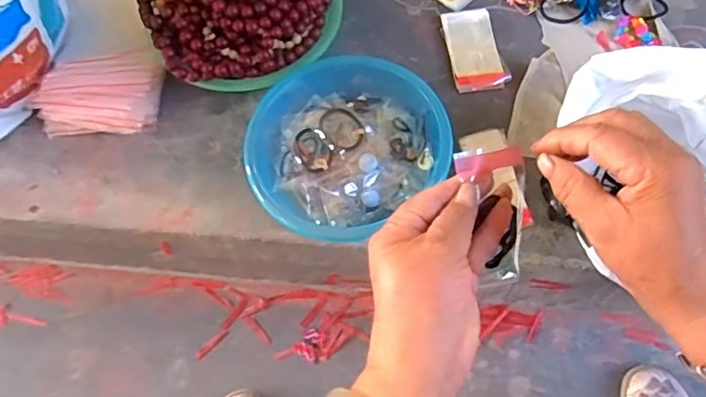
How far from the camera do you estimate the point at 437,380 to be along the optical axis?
11.16 inches

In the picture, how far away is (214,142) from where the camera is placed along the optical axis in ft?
2.424

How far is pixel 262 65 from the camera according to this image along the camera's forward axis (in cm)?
68.6

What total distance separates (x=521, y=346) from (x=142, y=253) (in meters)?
0.516

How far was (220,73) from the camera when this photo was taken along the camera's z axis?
26.44 inches

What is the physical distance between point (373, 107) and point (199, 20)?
22.6 cm

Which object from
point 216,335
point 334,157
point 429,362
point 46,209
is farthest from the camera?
point 216,335

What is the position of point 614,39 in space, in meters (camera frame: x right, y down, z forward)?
(0.364, -0.222, 0.741)

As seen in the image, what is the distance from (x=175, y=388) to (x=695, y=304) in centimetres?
70.8

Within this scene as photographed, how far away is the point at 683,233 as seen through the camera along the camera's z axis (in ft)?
0.874

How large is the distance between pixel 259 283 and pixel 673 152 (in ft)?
2.204

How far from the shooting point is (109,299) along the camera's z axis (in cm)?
86.9

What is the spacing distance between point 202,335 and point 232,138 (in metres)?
0.289

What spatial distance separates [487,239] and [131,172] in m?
0.526

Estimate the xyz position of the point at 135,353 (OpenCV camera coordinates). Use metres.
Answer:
(-0.290, 0.209, 0.838)

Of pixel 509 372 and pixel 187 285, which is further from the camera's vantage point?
pixel 187 285

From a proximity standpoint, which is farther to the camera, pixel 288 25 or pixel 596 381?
pixel 596 381

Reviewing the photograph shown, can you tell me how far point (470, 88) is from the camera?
28.62 inches

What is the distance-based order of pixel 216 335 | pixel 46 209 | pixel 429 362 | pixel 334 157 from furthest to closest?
pixel 216 335 → pixel 46 209 → pixel 334 157 → pixel 429 362

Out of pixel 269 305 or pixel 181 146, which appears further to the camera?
pixel 269 305

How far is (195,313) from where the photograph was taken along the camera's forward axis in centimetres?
85.1

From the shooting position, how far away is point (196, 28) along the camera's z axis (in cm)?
68.4

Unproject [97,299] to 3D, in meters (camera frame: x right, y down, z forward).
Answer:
(-0.355, 0.139, 0.872)
